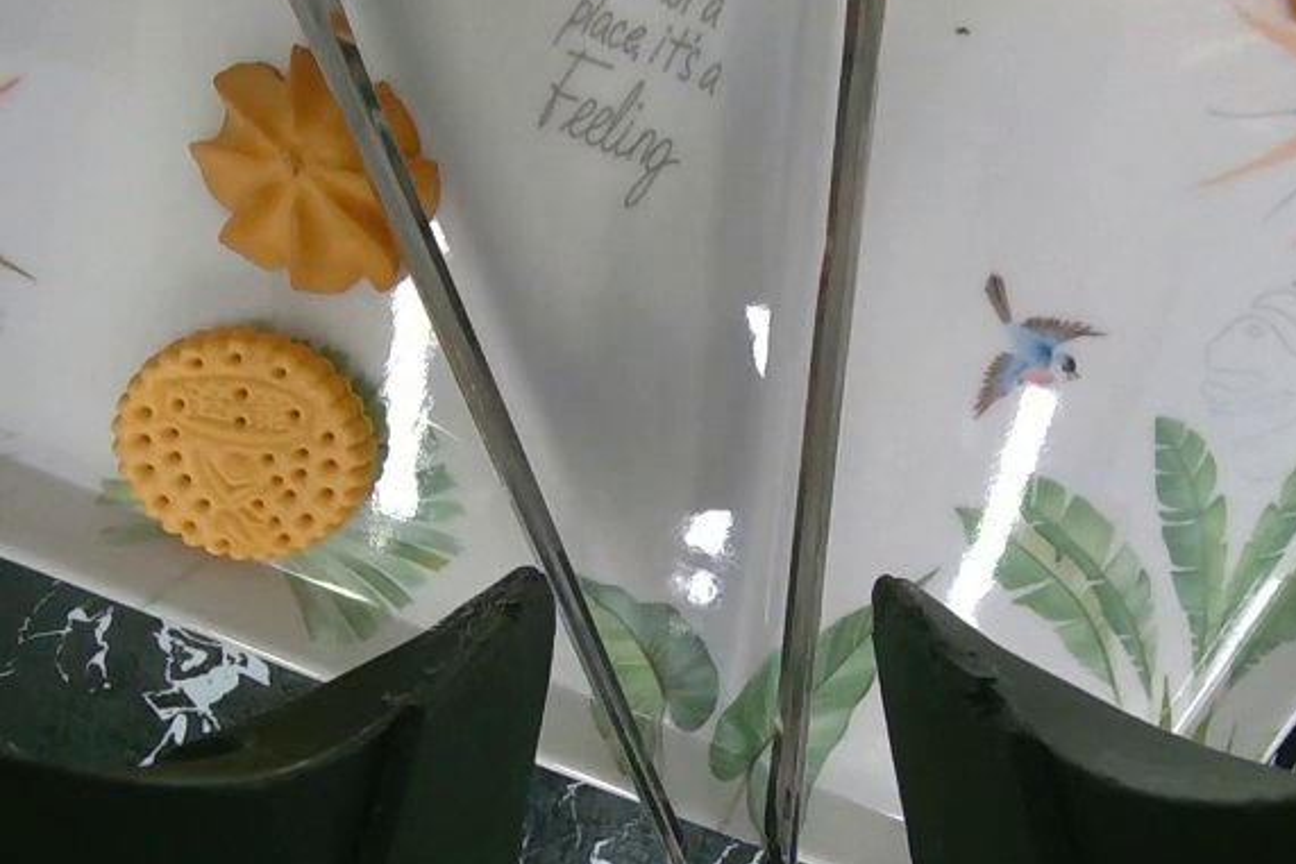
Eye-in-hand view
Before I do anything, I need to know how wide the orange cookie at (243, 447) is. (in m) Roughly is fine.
0.05 m
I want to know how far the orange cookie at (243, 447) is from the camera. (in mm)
170 mm
